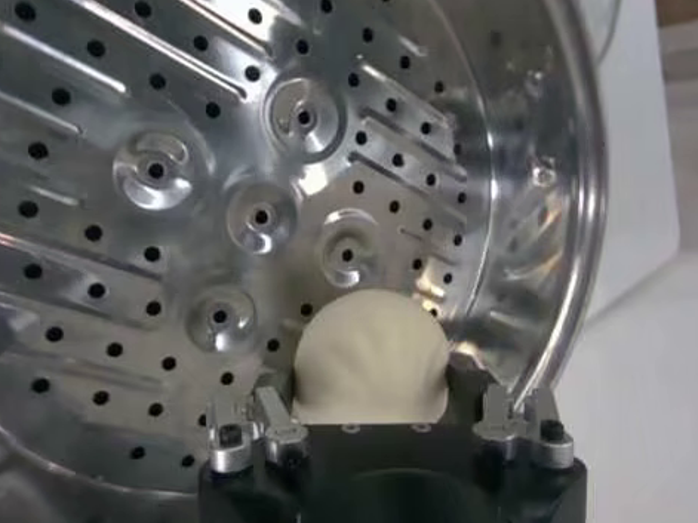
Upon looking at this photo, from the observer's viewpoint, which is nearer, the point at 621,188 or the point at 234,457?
the point at 234,457

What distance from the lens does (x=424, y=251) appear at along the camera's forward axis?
0.276m

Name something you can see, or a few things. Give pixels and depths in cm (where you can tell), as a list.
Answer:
- baozi (368,353)
- perforated tray (172,208): 21.3 cm

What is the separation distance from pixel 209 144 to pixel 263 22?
0.194 feet

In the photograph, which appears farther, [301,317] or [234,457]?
[301,317]

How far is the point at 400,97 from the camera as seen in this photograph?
25.4cm

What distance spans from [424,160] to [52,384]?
20.8 centimetres

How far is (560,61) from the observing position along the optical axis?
21.6 cm

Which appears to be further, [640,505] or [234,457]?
[640,505]

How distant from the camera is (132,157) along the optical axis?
20.3 centimetres

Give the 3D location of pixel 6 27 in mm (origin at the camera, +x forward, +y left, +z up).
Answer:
(175, 123, 84)

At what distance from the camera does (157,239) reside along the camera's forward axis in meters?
0.213

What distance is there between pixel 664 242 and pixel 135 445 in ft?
2.105

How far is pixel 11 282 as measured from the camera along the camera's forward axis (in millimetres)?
192

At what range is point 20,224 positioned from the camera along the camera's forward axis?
0.190m

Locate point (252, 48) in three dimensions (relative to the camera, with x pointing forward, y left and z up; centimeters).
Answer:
(21.7, 4.3, 9.4)

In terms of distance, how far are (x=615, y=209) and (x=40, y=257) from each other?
0.570 metres

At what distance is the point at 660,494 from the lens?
1.242 feet
